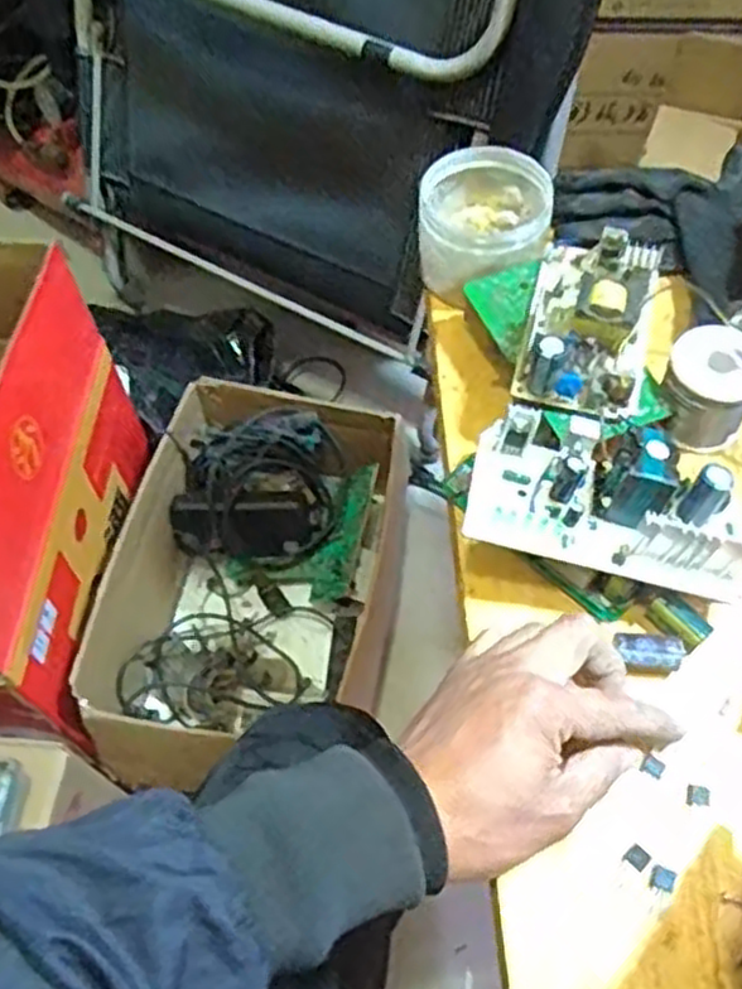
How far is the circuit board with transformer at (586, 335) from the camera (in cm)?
50.2
